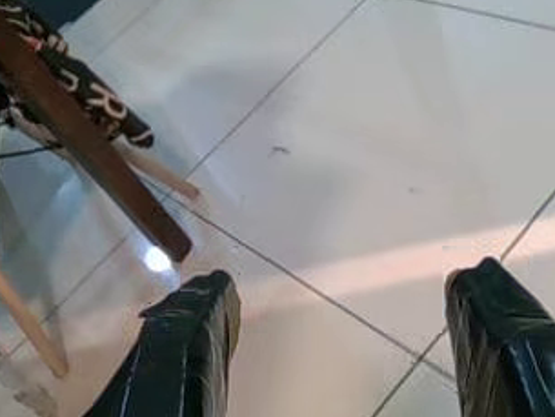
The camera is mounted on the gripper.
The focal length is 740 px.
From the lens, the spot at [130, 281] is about 116 centimetres away.
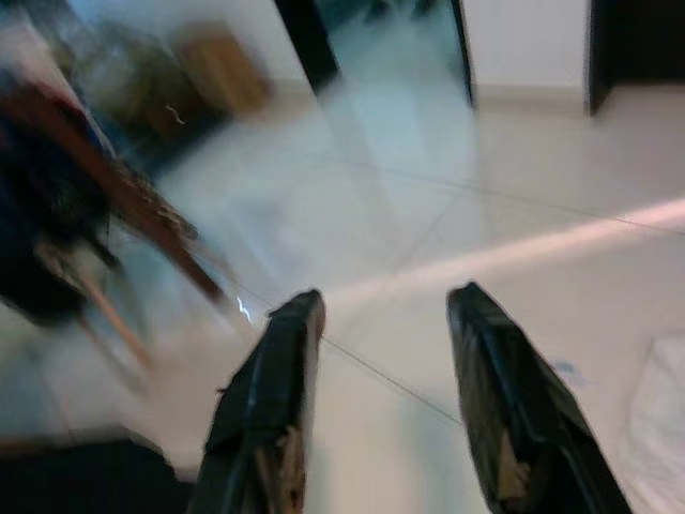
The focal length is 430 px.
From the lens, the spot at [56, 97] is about 93 centimetres away.
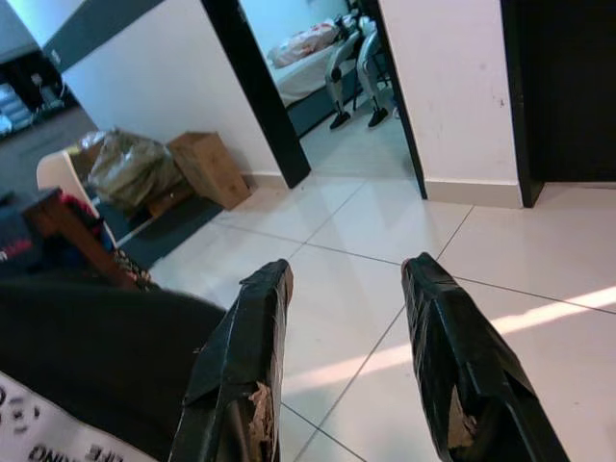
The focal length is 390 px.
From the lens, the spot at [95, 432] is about 23 centimetres away.
